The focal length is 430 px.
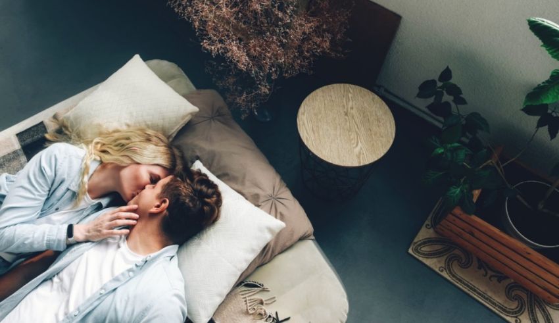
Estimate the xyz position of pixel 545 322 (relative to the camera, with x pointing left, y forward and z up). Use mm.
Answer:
(-1220, 1990, -736)

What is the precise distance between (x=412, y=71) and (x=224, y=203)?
1.29m

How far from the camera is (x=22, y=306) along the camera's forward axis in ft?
5.08

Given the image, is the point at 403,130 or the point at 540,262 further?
the point at 403,130

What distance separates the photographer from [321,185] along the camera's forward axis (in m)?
2.23

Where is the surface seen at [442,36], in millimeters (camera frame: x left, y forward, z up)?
(-767, 2037, 587)

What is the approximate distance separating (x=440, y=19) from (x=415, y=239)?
1.06 metres

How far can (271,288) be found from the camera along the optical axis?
1.65 metres

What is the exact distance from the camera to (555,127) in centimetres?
173

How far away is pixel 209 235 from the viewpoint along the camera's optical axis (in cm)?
160

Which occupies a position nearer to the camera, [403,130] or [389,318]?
[389,318]

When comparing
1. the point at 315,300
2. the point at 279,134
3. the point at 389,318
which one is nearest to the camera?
the point at 315,300

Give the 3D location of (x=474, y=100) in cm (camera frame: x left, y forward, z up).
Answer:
(-97, 216, 30)

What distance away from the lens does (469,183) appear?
5.90 feet

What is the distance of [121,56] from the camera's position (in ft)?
8.85

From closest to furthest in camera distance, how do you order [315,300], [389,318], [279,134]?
[315,300] → [389,318] → [279,134]

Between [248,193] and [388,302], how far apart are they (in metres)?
0.89

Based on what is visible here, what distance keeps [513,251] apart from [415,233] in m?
0.47

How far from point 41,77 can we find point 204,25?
1.16 meters

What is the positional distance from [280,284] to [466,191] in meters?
0.85

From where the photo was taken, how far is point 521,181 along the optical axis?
2041 millimetres

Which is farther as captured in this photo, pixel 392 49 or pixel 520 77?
pixel 392 49

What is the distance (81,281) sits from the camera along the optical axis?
156 centimetres
